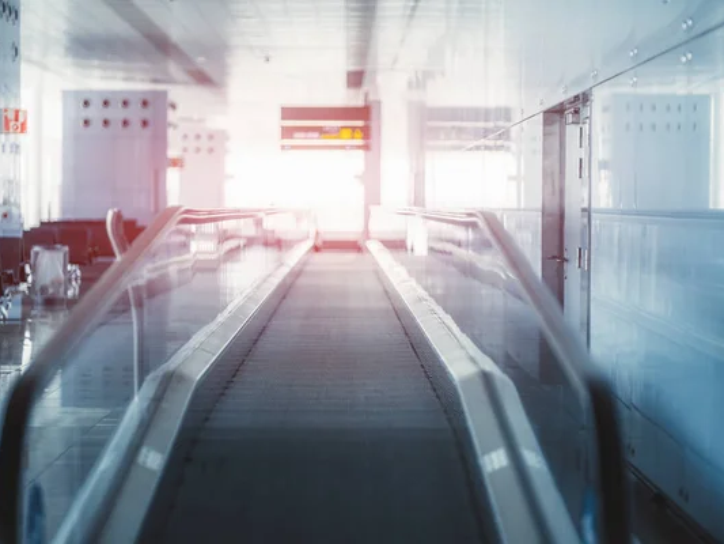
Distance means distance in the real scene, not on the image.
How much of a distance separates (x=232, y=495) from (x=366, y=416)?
1392mm

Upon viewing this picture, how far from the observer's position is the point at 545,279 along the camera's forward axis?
929cm

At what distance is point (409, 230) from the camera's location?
19.2 metres

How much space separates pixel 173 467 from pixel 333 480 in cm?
88

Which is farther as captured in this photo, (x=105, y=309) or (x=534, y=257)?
(x=534, y=257)

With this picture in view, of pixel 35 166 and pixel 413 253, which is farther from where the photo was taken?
pixel 35 166

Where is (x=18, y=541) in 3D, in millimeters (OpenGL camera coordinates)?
(-1266, -993, -3727)

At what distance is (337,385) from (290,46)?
16.8 m

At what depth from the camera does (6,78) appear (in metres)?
15.8

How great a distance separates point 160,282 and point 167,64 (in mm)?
17441

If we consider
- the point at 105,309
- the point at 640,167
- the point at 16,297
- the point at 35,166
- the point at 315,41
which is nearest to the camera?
the point at 105,309

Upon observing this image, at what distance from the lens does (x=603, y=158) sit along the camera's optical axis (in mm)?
7218

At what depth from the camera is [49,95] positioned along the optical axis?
34904 mm

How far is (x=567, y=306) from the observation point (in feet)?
29.1

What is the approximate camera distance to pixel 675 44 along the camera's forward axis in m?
5.58

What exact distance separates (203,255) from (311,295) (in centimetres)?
163

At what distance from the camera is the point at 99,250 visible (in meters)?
23.4

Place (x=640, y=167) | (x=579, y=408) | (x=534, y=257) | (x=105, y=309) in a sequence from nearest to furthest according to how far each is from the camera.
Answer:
(x=579, y=408) < (x=105, y=309) < (x=640, y=167) < (x=534, y=257)

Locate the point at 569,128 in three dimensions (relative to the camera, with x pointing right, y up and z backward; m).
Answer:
(1.84, 1.27, -8.99)

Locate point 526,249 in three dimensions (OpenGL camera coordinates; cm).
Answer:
(169, 23, -1045)

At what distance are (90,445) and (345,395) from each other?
1.83 m

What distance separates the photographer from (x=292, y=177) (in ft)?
123

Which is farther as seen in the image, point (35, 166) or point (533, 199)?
point (35, 166)
